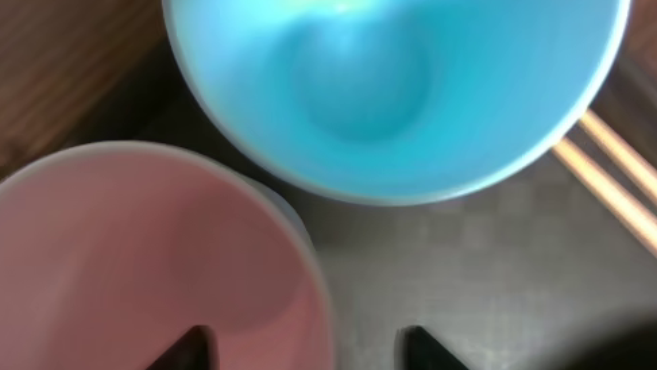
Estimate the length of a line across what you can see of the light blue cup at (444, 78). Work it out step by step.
Real size ≈ 6.9 cm
Opposite edges: (184, 78), (606, 78)
Size in the image = 606 − 184 = 422 px
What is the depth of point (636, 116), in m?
0.149
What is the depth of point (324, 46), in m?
0.153
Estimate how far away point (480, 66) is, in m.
0.117
